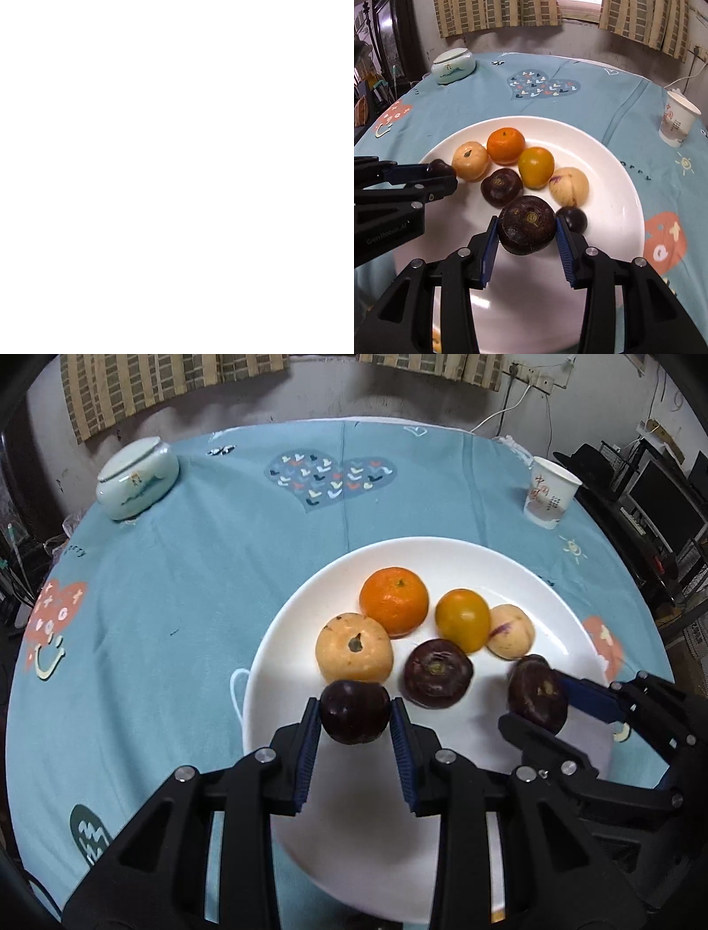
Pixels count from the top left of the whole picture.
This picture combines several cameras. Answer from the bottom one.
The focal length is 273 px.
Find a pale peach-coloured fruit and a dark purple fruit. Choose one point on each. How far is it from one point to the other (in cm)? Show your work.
Pale peach-coloured fruit: at (354, 649), depth ≈ 14.5 cm
Dark purple fruit: at (438, 674), depth ≈ 14.8 cm
Offset across the image ≈ 4.9 cm
Depth offset = 14.8 − 14.5 = 0.3 cm
Straight-line distance = √(offset across the image² + depth offset²) = √(4.9² + 0.3²) = 4.9 cm
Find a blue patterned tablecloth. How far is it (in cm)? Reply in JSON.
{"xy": [178, 597], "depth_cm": 19.3}
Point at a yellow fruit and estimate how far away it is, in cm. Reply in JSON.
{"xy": [463, 620], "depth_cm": 15.7}
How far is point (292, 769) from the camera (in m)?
0.074
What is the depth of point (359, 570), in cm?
17.7
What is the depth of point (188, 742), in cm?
14.2
